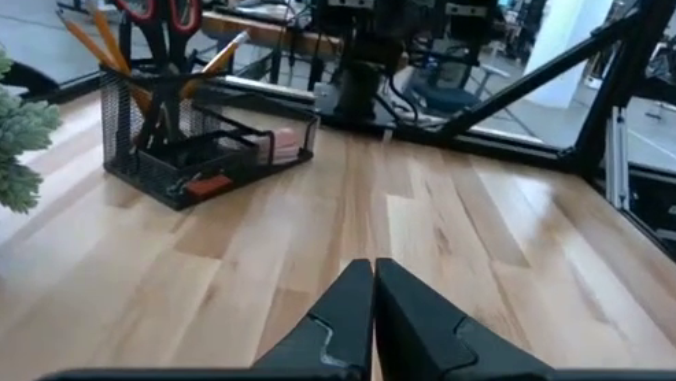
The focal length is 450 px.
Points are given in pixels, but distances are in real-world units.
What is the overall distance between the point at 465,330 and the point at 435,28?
457 mm

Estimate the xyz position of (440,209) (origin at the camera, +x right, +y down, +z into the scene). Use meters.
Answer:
(0.111, 0.020, 0.480)

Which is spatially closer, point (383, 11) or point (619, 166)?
point (383, 11)

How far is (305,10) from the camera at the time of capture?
1.585m

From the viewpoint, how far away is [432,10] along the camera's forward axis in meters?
0.461

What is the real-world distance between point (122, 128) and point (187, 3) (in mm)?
126

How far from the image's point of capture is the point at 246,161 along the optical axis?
0.446 metres

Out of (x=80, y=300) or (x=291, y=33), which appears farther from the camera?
(x=291, y=33)

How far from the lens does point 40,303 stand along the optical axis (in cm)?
25.8

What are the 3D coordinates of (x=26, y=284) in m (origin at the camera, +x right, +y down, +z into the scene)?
(-0.192, 0.058, 0.271)

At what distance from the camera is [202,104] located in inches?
17.22

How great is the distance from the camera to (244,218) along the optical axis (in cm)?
38.8

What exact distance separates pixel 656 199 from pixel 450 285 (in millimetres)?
532

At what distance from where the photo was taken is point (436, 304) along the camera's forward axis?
78 millimetres

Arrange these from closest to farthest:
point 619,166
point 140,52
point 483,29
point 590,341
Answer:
point 590,341 < point 140,52 < point 483,29 < point 619,166

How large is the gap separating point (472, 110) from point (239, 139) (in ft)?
1.199

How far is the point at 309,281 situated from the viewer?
326mm
